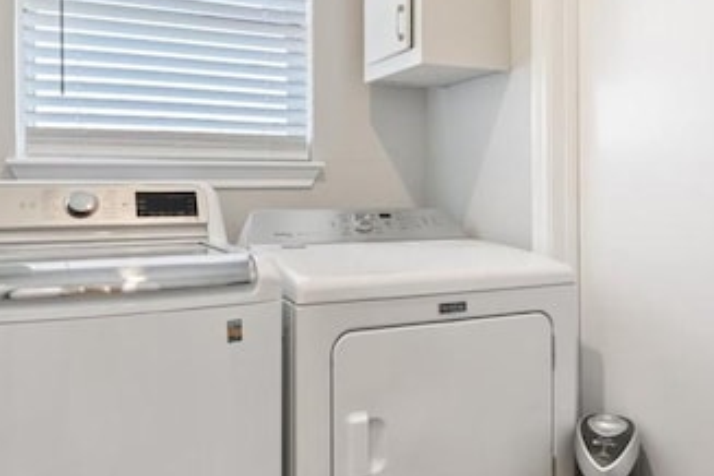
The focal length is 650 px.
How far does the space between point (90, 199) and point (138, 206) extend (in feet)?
0.36

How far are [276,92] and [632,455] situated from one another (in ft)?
4.87

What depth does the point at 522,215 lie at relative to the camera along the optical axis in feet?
5.96

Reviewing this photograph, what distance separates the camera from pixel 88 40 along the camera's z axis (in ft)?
6.35

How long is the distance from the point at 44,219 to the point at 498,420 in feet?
3.80

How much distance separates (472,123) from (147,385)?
129cm

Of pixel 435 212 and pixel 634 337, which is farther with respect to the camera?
pixel 435 212

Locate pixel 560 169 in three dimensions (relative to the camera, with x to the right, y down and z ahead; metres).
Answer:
(0.55, -0.19, 1.71)

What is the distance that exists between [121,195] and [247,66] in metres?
0.68

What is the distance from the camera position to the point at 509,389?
1.46 metres

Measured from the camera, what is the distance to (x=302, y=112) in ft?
7.15

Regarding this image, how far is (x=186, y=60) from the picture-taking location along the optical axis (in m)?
2.04

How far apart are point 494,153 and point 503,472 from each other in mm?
915

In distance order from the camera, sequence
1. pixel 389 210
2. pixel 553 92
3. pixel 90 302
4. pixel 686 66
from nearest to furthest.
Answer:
pixel 90 302
pixel 686 66
pixel 553 92
pixel 389 210

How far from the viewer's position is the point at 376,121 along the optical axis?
2.24 meters

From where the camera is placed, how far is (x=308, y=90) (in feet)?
7.07

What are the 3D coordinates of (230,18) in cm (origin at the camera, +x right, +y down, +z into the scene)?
(-40, -71, 207)

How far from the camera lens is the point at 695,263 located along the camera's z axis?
1.41m

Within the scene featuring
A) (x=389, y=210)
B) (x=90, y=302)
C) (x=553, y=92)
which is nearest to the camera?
(x=90, y=302)

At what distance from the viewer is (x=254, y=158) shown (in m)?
2.12

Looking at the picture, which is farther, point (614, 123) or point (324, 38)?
point (324, 38)

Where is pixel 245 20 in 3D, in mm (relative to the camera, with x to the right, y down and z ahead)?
(-359, -713, 2091)

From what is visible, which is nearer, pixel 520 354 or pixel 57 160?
pixel 520 354
